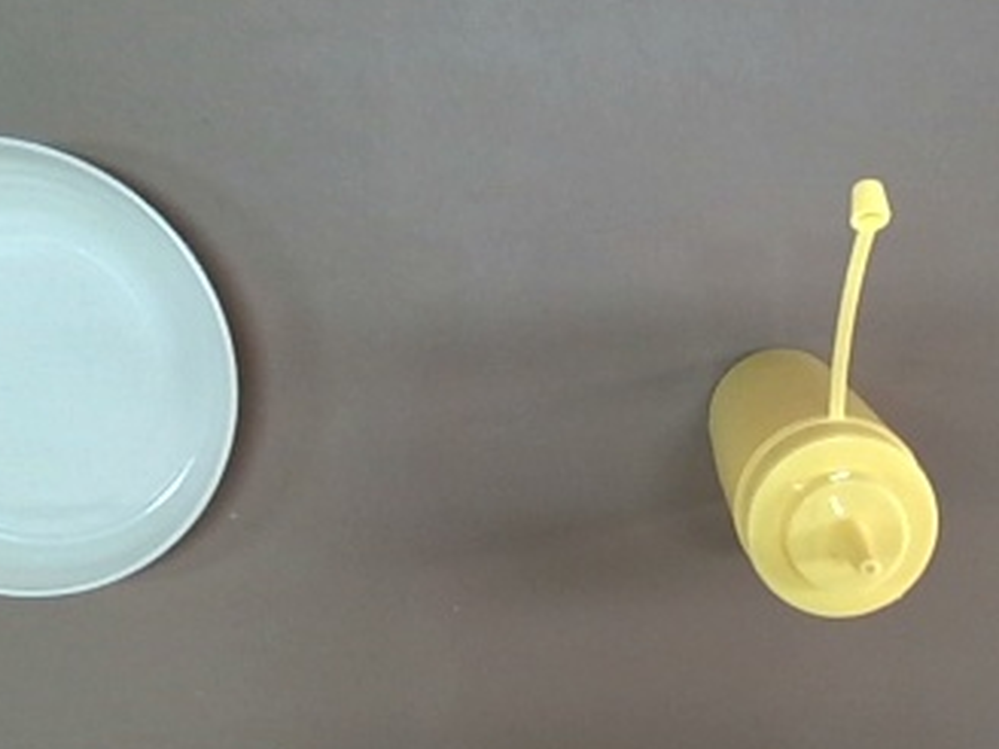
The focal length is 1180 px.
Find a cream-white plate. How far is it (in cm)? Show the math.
Position in the image: (1, 348)
Endpoints: (0, 138), (0, 592)
Apparent span = 592 - 138 = 454 px
Actual span: about 19.8 cm
Depth = focal length * actual span / apparent span = 1180 * 19.8 / 454 = 51.5 cm
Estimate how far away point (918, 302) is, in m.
0.520
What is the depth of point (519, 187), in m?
0.505
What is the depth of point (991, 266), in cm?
51.7
